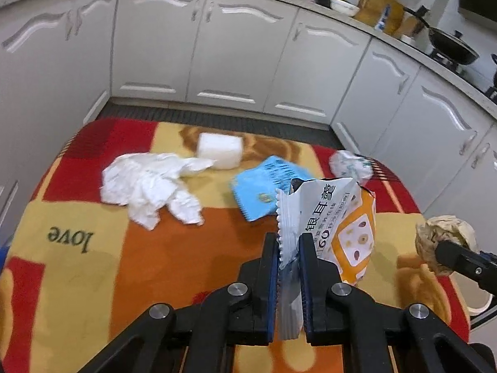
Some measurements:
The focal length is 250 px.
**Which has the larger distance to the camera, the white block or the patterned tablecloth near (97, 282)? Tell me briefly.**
Farther: the white block

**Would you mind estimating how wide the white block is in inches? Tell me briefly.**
Approximately 2.4 in.

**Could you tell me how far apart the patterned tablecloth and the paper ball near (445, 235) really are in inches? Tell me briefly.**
11.7 in

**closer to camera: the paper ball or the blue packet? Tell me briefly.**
That's the paper ball.

